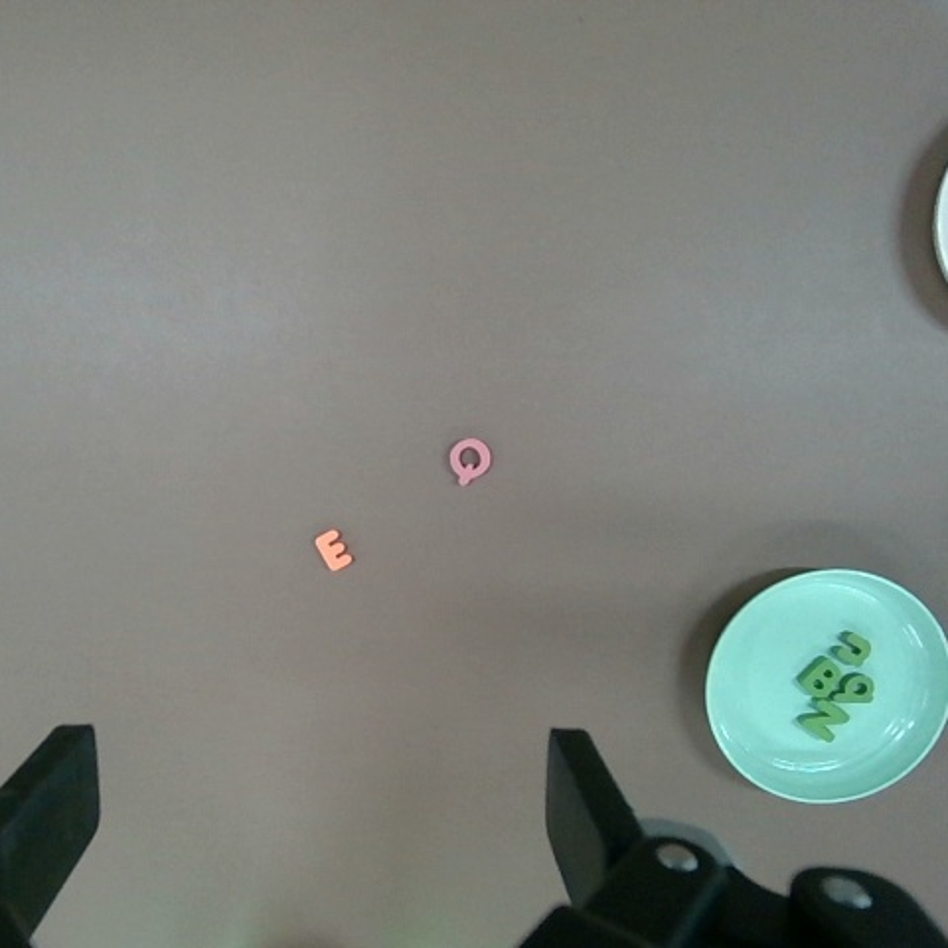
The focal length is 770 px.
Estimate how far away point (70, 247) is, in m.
0.63
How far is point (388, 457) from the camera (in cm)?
63.8
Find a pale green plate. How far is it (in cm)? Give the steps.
Position in the image: (790, 623)
Opposite edges: (830, 571), (830, 802)
Span in pixels = 802 - 571 = 231 px
Real span ≈ 19.6 cm
Distance from the camera = focal length × real span / span in pixels = 770 × 19.6 / 231 = 65.3 cm
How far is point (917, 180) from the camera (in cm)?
59.7
